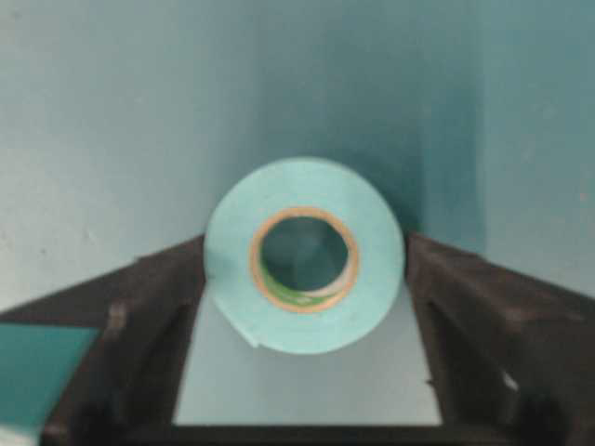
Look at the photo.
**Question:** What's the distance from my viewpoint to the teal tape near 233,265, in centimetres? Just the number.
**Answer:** 15.9

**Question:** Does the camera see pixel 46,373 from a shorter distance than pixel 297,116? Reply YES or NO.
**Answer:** YES

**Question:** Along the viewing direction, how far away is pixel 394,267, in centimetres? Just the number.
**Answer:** 15.7

